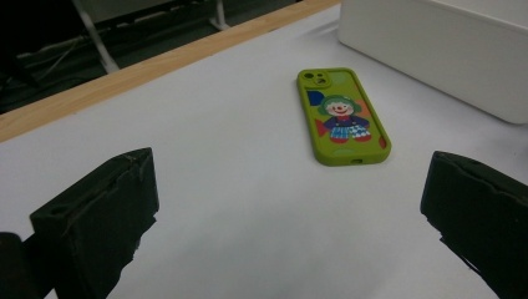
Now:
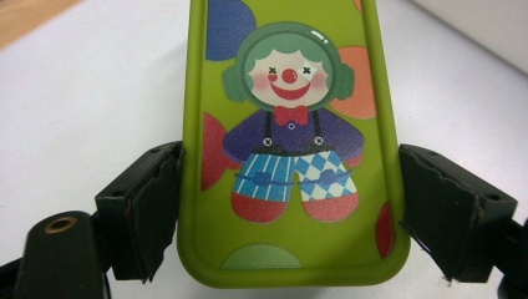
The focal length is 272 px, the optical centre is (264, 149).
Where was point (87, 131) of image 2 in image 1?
[212, 112]
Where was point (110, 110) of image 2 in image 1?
[225, 103]
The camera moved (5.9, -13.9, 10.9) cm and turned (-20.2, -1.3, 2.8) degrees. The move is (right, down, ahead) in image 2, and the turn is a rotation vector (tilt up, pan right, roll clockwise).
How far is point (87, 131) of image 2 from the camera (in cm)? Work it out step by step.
In image 1: (212, 112)
Lens distortion: small
Without the rotation = (212, 112) rotated by (20.2, 1.3, -2.8) degrees = (208, 8)
Shift in y = 8 − 131 = -123 px
Pixels from centre = 8 − 149 = -141 px
Depth = (focal length × move down − pixels from centre × move ahead) / shift = (272 × (-13.9) − (-141) × 10.9) / (-123) = (-3780.8 − (-1536.9)) / (-123) = -2243.9 / (-123) = 18.2 cm
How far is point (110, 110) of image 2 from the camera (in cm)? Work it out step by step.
In image 1: (225, 103)
Lens distortion: small
Without the rotation = (225, 103) rotated by (20.2, 1.3, -2.8) degrees = (221, -4)
Shift in y = -4 − 110 = -114 px
Pixels from centre = -4 − 149 = -153 px
Depth = (focal length × move down − pixels from centre × move ahead) / shift = (272 × (-13.9) − (-153) × 10.9) / (-114) = (-3780.8 − (-1667.7)) / (-114) = -2113.1 / (-114) = 18.5 cm
